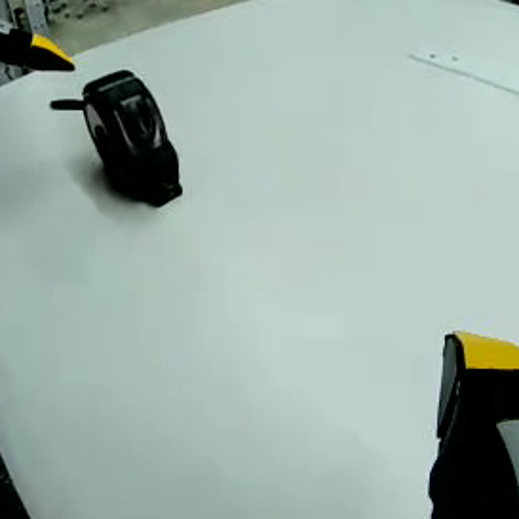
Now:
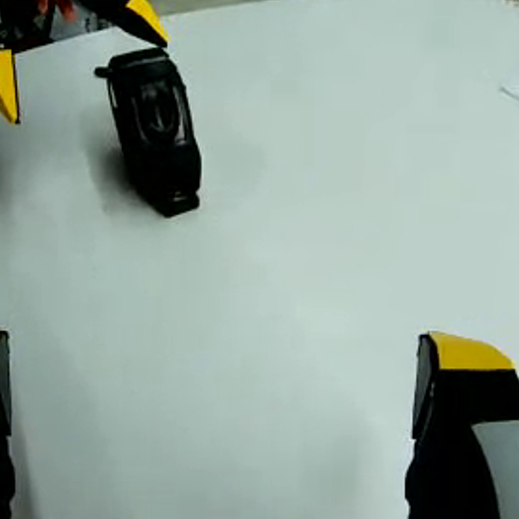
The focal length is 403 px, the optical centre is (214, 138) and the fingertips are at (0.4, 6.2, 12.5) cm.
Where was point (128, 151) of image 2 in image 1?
[109, 162]
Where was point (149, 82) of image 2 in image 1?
[127, 98]
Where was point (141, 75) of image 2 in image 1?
[117, 93]
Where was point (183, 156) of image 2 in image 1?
[162, 156]
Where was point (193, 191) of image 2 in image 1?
[176, 181]
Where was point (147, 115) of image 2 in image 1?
[132, 125]
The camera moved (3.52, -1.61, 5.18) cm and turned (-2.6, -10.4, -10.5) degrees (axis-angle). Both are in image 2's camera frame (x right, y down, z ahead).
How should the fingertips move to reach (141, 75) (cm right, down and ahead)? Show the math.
Match in image 1: (117, 93)
Lens distortion: small
With the camera's turn undone = (117, 93) rotated by (2.6, 10.4, 10.5) degrees = (202, 66)
Shift in x = 202 - 141 = 61 px
Pixels from centre = 202 - 214 = -12 px
Depth = (focal length · move right - pixels from centre · move ahead) / shift = (403 · 3.52 - (-12) · 5.18) / 61 = (1418.56 - (-62.16)) / 61 = 1480.72 / 61 = 24.3 cm
Right of the camera = (x - centre x) · depth / focal length = (141 - 214) · 24.3 / 403 = -4.4 cm
Down from the camera = (y - centre y) · depth / focal length = (75 - 138) · 24.3 / 403 = -3.8 cm
From the fingertips = (right, down, depth) - fingertips = (-4.4, -3.8, 24.3) - (0.4, 6.2, 12.5) = (-4.8, -10.0, 11.8) cm
Is that point where the fingertips would close? no
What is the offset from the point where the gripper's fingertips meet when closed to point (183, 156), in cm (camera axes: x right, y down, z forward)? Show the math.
Match in image 1: (162, 156)
Lens distortion: small
With the camera's turn undone = (162, 156) rotated by (2.6, 10.4, 10.5) degrees = (234, 135)
Shift in x = 234 - 183 = 51 px
Pixels from centre = 234 - 214 = 20 px
Depth = (focal length · move right - pixels from centre · move ahead) / shift = (403 · 3.52 - 20 · 5.18) / 51 = (1418.56 - 103.6) / 51 = 1314.96 / 51 = 25.8 cm
Right of the camera = (x - centre x) · depth / focal length = (183 - 214) · 25.8 / 403 = -2.0 cm
Down from the camera = (y - centre y) · depth / focal length = (156 - 138) · 25.8 / 403 = 1.2 cm
From the fingertips = (right, down, depth) - fingertips = (-2.0, 1.2, 25.8) - (0.4, 6.2, 12.5) = (-2.4, -5.0, 13.3) cm
Is that point where the fingertips would close? no
